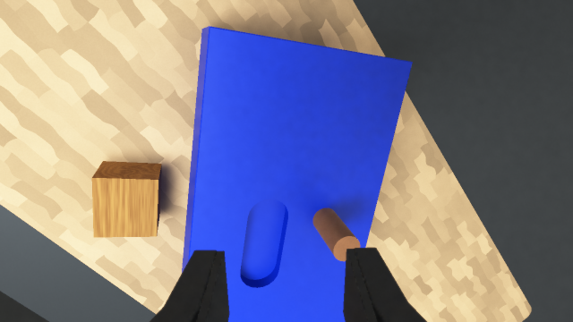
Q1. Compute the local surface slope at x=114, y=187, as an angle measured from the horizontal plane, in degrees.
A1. about 0°

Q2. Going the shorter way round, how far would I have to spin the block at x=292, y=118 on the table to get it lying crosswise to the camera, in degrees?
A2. about 81°

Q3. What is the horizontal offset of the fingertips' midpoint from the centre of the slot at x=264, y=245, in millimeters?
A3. about 38 mm

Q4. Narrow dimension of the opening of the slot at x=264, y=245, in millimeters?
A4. about 22 mm

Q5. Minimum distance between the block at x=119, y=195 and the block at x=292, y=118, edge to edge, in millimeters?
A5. about 18 mm

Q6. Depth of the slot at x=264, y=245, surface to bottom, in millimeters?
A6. about 7 mm

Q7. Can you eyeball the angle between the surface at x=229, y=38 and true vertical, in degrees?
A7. about 90°

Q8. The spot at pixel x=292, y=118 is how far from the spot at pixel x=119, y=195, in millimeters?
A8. about 117 mm

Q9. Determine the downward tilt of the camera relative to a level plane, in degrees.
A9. about 66°

